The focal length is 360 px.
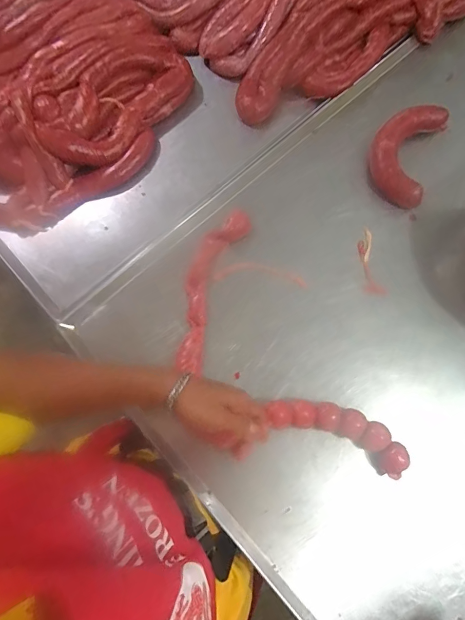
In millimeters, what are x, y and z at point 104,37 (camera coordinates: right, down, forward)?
(-216, -462, 625)

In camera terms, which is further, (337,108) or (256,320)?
(337,108)

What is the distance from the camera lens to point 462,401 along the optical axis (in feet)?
1.608

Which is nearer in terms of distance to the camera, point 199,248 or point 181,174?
point 199,248

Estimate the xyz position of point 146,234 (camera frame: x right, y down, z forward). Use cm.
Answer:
(-13.6, -12.0, 58.1)

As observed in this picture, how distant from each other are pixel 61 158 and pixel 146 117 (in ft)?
0.517

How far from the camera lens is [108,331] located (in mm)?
524

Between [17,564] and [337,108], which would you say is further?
[337,108]

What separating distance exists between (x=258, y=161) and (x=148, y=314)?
0.307 m

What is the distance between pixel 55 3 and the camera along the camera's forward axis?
0.610m

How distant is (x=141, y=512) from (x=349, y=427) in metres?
0.280

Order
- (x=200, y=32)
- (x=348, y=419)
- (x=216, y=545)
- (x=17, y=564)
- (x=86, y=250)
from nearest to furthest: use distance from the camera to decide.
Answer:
(x=17, y=564)
(x=216, y=545)
(x=348, y=419)
(x=86, y=250)
(x=200, y=32)

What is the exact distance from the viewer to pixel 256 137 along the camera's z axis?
633mm

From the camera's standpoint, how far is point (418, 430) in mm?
483

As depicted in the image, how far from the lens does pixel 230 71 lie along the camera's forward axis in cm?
66.2

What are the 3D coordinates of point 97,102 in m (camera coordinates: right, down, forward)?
(-0.221, -0.339, 0.601)

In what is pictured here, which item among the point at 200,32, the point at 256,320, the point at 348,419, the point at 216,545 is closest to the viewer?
the point at 216,545

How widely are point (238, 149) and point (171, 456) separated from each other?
495 millimetres

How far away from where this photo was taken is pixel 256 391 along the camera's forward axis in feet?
1.633

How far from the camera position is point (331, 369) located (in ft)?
1.658

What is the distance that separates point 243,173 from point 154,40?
310 mm

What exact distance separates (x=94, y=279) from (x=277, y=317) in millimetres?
285

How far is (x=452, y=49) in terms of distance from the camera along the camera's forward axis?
65.7cm
